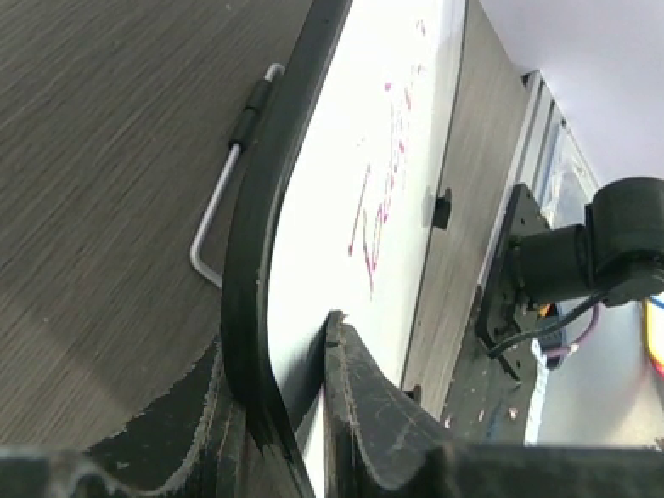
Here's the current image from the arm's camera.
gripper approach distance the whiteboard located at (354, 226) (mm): 28
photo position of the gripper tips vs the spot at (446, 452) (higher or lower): higher
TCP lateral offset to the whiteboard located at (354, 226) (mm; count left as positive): -17
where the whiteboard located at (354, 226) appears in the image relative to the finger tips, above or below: above
